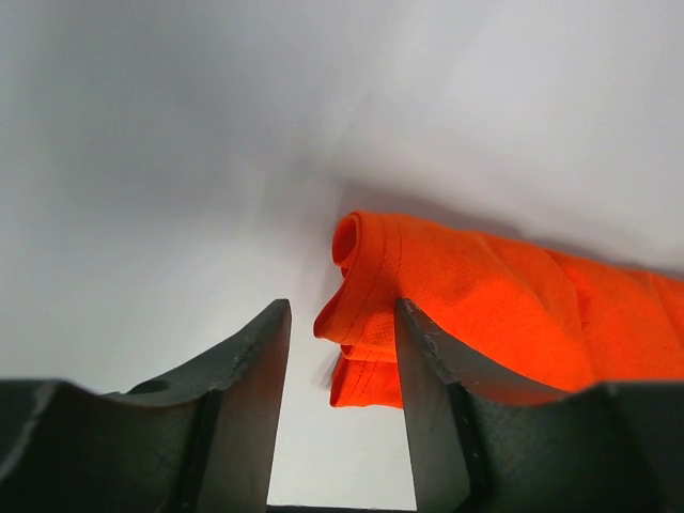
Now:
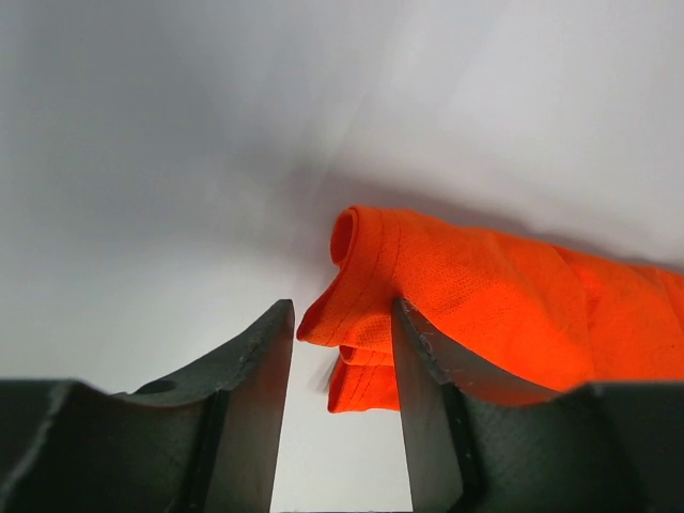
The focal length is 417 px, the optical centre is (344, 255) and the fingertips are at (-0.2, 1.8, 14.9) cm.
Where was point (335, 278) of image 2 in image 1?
[343, 280]
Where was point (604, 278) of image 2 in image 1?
[596, 281]
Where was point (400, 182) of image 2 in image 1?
[397, 185]
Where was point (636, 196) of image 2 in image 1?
[629, 203]
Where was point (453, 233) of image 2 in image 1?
[451, 237]
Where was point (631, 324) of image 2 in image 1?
[623, 326]
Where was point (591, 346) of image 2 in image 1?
[585, 346]
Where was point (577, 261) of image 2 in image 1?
[568, 263]
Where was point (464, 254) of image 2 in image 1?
[462, 257]
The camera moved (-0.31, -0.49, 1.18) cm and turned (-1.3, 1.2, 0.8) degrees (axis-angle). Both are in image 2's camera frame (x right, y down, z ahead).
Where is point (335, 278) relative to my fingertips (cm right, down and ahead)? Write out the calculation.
In image 1: (343, 280)
Lens distortion: small
Corrected for the turn = (343, 280) rotated by (1.3, -1.2, -0.8) degrees = (335, 271)
Parallax in y = 271 − 278 = -7 px, too small to triangulate
Depth by eye ≈ 15.1 cm
Right of the camera = (x − centre x) × depth / focal length = (335 − 344) × 15.1 / 417 = -0.3 cm
Down from the camera = (y − centre y) × depth / focal length = (278 − 255) × 15.1 / 417 = 0.8 cm
Offset = (right, down, depth) − fingertips = (-0.3, 0.8, 15.1) − (-0.2, 1.8, 14.9) = (-0.1, -1.0, 0.2) cm
Is that point where the fingertips would close? maybe
